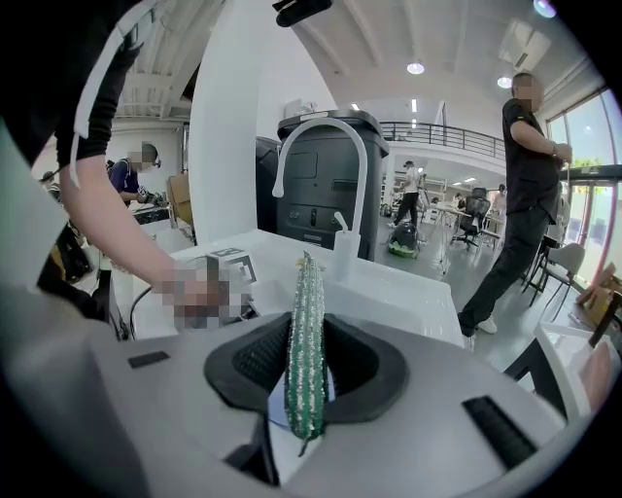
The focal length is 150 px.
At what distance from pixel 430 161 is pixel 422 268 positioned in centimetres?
455.0

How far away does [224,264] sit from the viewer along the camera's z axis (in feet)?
0.697

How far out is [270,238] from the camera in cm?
54.5

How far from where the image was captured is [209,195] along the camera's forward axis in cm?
45.8

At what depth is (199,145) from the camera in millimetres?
377

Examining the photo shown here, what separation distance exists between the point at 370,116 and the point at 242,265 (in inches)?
27.96

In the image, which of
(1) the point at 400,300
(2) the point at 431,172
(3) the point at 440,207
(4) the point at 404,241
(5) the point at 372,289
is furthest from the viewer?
(2) the point at 431,172

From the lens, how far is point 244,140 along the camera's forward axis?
1.642 feet

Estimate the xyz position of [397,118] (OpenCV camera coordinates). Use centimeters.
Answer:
(289.4, -422.8, 358.9)

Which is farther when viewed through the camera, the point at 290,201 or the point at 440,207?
the point at 440,207

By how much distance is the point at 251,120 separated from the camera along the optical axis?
48.8 centimetres

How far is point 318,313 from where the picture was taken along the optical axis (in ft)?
0.318

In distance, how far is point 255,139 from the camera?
538 mm

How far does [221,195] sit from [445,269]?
2231 mm

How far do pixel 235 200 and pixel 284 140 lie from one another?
17.14 inches

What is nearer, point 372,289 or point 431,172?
point 372,289

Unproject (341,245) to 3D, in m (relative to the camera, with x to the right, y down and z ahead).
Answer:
(0.066, 0.004, 0.311)
